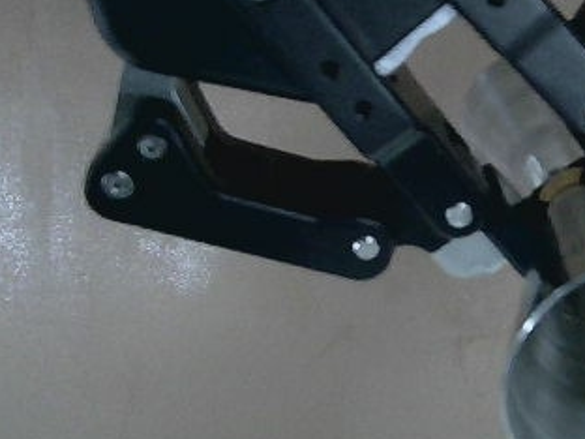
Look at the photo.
estimated depth of the spot at <555, 173>: 17.9 centimeters
the spot at <17, 203> depth from viewpoint: 44.9 centimeters
nearer the camera, the spot at <475, 203> or the spot at <23, 334>: The spot at <475, 203>
sensor-to-spot at <458, 351> distance: 42.8 centimeters
depth reading for the spot at <120, 32>: 15.4 centimeters
camera range to the spot at <261, 211>: 16.7 centimeters
